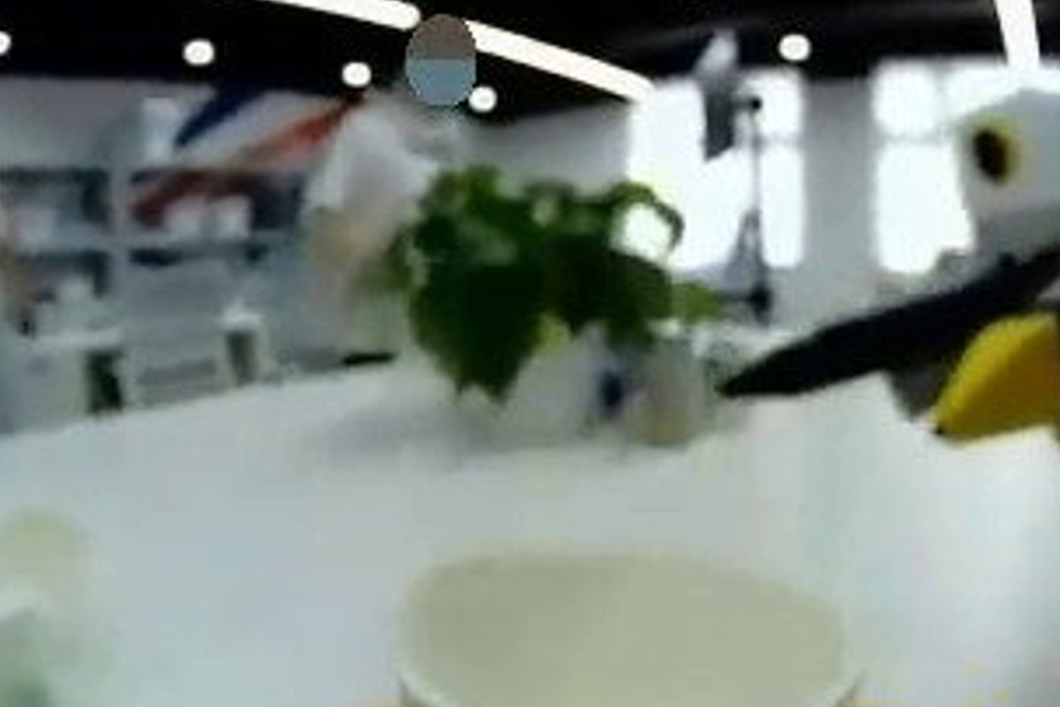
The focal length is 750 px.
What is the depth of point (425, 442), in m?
0.802
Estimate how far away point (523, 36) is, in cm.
489.0
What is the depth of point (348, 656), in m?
0.348
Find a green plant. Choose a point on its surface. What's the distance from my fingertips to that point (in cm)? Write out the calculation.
Where the fingertips would meet: at (578, 686), depth ≈ 12.4 cm
Green plant: at (498, 271), depth ≈ 70.0 cm
Forward = object depth - fingertip depth = 70.0 - 12.4 = 57.6 cm
Right of the fingertips ≈ -8.7 cm
Down from the fingertips ≈ -17.2 cm
Total distance = sqrt(forward^2 + right^2 + down^2) = sqrt(57.6^2 + (-8.7)^2 + (-17.2)^2) = 60.7 cm
